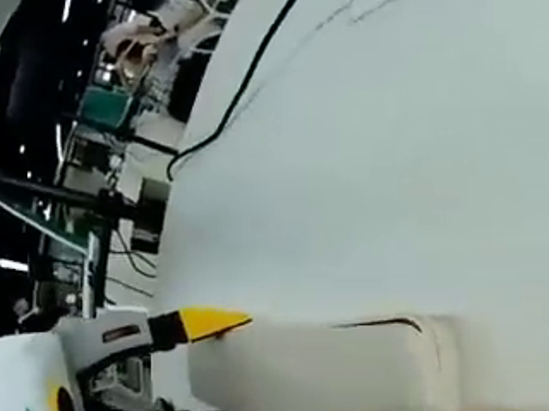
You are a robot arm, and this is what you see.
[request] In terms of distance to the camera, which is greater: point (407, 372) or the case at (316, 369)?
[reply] the case at (316, 369)
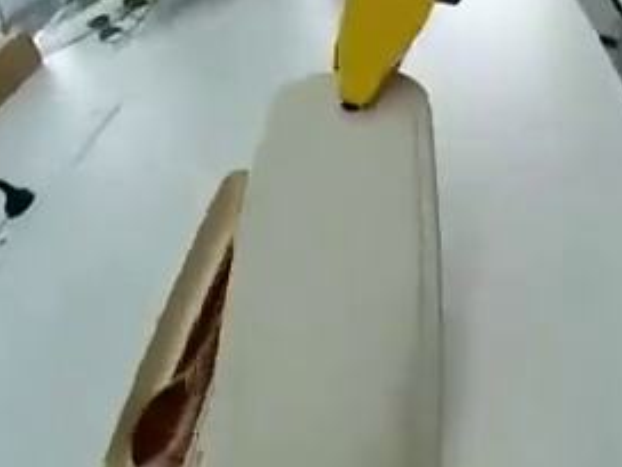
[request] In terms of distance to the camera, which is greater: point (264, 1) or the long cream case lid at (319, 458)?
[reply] point (264, 1)
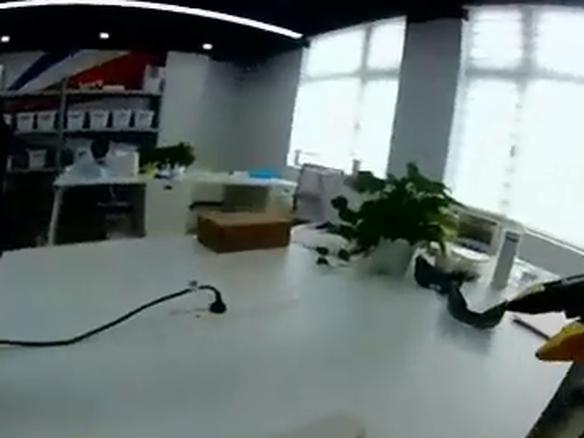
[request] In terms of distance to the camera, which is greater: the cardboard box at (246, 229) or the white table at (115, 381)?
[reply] the cardboard box
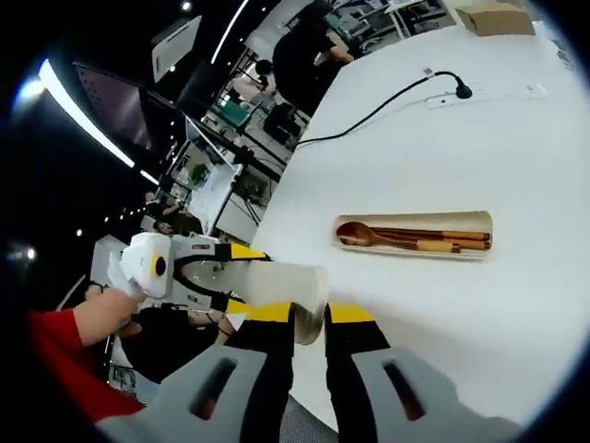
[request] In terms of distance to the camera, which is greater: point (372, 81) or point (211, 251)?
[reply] point (372, 81)
